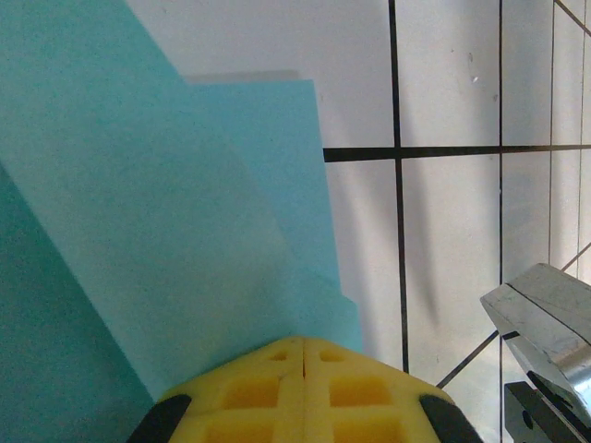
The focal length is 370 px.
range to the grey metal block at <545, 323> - 9.6 centimeters.
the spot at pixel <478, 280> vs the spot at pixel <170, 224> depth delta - 10.7 centimeters.
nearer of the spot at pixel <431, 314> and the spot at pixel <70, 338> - The spot at pixel <70, 338>.
